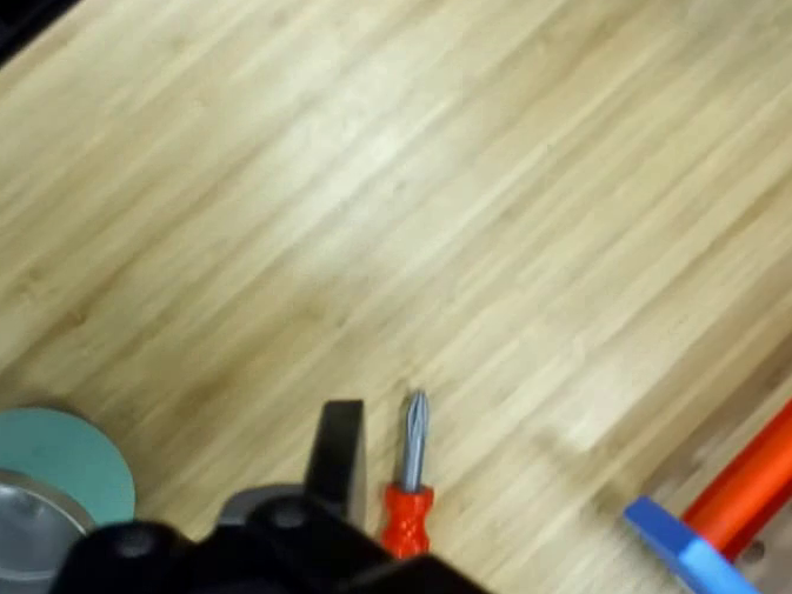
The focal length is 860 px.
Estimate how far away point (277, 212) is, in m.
0.412
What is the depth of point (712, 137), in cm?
46.4
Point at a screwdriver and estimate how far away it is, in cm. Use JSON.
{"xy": [410, 495], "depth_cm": 43.2}
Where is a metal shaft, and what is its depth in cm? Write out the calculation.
Position in the image: (414, 431)
Edge pixels: (410, 492), (419, 389)
Apparent size = √((419 − 410)² + (492 − 389)²) = 103 px
True size ≈ 5.3 cm
Depth = focal length × true size / apparent size = 860 × 5.3 / 103 = 44.3 cm
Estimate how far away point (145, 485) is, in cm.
41.8
